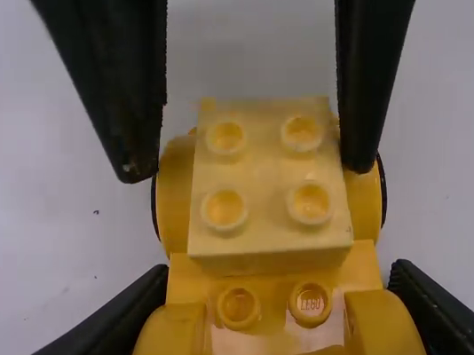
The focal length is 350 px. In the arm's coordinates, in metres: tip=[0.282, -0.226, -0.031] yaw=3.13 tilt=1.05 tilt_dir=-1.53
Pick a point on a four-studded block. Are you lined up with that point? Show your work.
Four-studded block: pixel (270, 207)
Where the gripper would land if it went straight down: (281, 282)
Offset right in the image ≈ 0.000 m
Offset up in the image ≈ 0.010 m
Image right, in the arm's axes = (cos(yaw), sin(yaw)) = (cos(3.13), sin(3.13)) = (-1.000, 0.012)
Image up, in the arm's axes = (-sin(yaw), cos(yaw)) = (-0.012, -1.000)
Move = offset right × image right + offset up × image up = 0.000 × (-1.000, 0.012) + 0.010 × (-0.012, -1.000) = (0.000, -0.010) m
Target = tip + move = (0.282, -0.226) + (0.000, -0.010) = (0.282, -0.236) m
Length of the move = √(0.000² + (-0.010)²) = 0.010 m
Lined up (within 0.02 m)? 0.010 < 0.02, so yes
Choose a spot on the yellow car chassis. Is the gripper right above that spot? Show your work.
Yellow car chassis: pixel (366, 270)
Where the gripper would land if it went straight down: (281, 282)
Offset right in the image ≈ 0.022 m
Offset up in the image ≈ 0.000 m
Image right, in the arm's axes = (cos(yaw), sin(yaw)) = (cos(3.13), sin(3.13)) = (-1.000, 0.012)
Image up, in the arm's axes = (-sin(yaw), cos(yaw)) = (-0.012, -1.000)
Move = offset right × image right + offset up × image up = 0.022 × (-1.000, 0.012) + 0.000 × (-0.012, -1.000) = (-0.022, 0.000) m
Target = tip + move = (0.282, -0.226) + (-0.022, 0.000) = (0.260, -0.226) m
Length of the move = √((-0.022)² + 0.000²) = 0.022 m
Lined up (within 0.02 m)? 0.022 ≥ 0.02, so no
